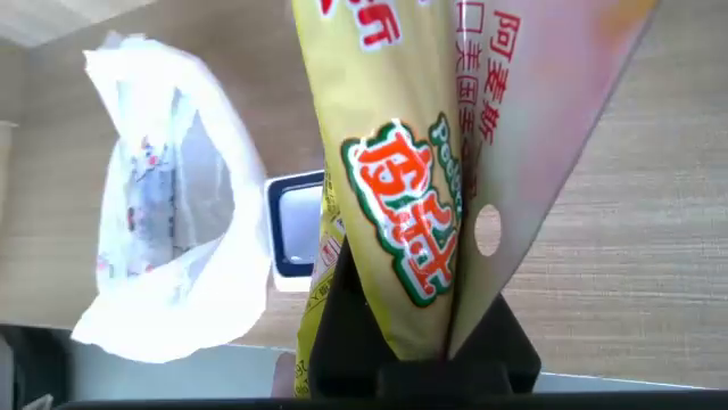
The actual distance between the spot at (660, 379) and the spot at (255, 140) is close to 0.405 metres.
From the viewpoint of this photo, the spot at (660, 379) is 0.265 metres away.
The distance from the camera to the spot at (255, 140) is 0.397 metres.
